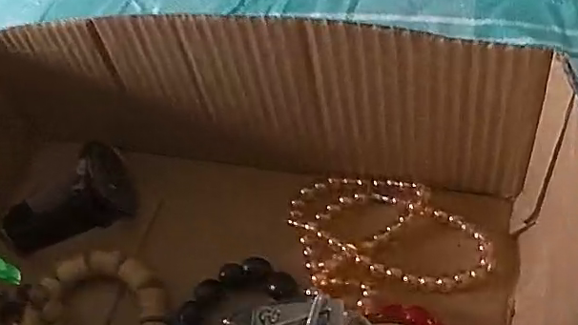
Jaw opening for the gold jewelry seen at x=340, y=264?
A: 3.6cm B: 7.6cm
B

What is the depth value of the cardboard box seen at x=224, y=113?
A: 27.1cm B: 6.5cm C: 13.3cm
A

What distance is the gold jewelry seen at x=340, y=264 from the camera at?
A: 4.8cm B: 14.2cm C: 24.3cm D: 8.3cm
C

